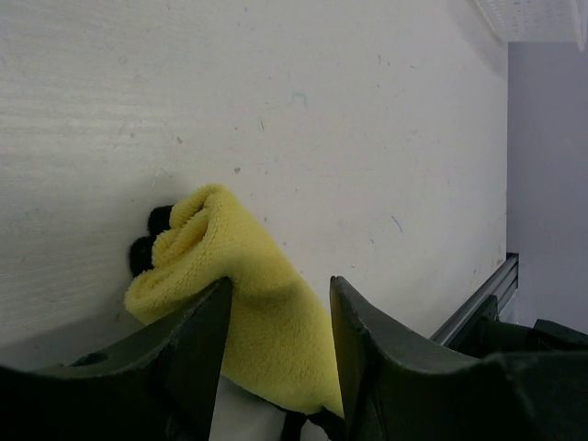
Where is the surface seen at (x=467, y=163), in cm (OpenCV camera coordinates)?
(21.4, -7.6, 45.6)

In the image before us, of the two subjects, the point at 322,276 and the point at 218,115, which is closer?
the point at 218,115

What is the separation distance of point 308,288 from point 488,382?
132 mm

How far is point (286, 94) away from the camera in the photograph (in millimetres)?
202

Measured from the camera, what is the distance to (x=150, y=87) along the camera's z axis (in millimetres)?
142

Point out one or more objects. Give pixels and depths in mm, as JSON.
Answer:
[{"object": "yellow towel", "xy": [248, 312], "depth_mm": 150}]

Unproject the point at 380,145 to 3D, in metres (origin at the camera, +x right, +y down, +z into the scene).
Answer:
(0.064, -0.062, 0.284)

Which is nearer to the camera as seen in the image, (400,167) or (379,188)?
(379,188)

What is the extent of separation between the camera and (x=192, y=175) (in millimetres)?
159

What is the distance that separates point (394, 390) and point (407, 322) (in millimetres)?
301

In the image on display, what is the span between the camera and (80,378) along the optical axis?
0.044 metres

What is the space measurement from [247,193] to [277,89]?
0.200 ft

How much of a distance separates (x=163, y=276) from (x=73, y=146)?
2.15 inches

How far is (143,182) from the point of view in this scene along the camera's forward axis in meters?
0.142

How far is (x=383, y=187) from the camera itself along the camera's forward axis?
29.1 centimetres

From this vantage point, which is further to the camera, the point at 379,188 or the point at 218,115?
the point at 379,188

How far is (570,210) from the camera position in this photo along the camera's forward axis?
0.628 metres

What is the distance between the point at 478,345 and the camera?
0.469 metres
